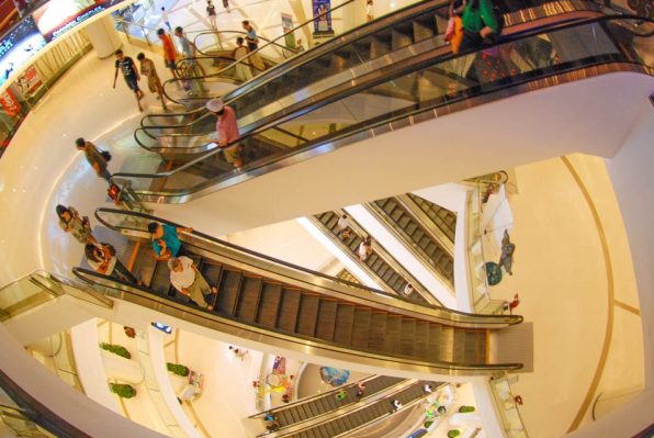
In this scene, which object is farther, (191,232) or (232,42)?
(232,42)

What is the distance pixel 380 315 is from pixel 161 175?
169 inches

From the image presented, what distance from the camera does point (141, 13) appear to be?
12.6 m

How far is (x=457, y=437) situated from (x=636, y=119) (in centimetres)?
1165

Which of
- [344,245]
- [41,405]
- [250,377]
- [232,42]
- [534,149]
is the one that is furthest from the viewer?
[250,377]

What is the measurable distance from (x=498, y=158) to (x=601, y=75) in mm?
1524

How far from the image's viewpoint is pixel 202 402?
1530cm

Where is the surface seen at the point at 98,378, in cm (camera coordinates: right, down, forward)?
(-413, 287, 1020)

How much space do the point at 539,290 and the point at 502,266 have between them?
81cm

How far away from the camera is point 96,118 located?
10591mm

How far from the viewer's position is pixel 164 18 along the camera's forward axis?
12.8 meters

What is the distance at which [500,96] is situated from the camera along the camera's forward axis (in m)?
5.94

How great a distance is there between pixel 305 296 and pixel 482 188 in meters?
3.72

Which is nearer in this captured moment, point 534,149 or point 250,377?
point 534,149

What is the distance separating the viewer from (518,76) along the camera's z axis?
5.88 m

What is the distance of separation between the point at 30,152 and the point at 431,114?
7.62m

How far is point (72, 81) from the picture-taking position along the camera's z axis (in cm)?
1121

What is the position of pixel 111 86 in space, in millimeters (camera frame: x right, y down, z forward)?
(-4296, -2647, 11104)

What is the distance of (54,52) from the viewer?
1100 cm

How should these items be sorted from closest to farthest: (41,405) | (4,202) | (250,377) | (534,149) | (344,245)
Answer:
1. (41,405)
2. (534,149)
3. (4,202)
4. (344,245)
5. (250,377)

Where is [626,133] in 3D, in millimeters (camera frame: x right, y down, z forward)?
(3276, -939, 6153)

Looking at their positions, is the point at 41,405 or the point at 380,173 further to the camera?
the point at 380,173

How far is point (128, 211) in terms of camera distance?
771cm
